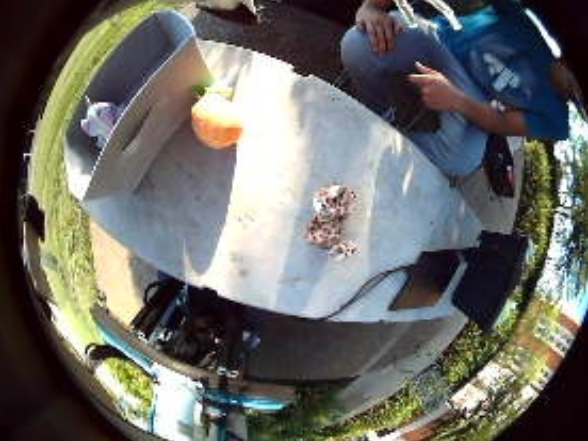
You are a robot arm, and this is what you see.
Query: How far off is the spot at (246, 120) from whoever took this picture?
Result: 11.4 inches
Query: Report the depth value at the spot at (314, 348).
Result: 46.9 inches
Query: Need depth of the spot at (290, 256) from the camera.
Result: 14.9 inches
